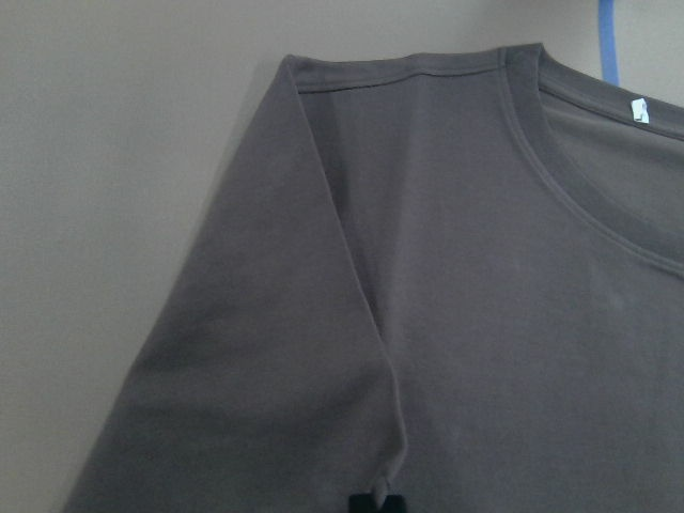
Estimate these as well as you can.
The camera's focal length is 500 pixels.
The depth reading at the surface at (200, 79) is 9.6 inches.
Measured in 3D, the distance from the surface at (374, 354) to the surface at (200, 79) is 6.2 inches.
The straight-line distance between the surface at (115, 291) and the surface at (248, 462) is 3.4 inches.
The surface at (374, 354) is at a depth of 8.1 inches.
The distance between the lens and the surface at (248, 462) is 7.5 inches.
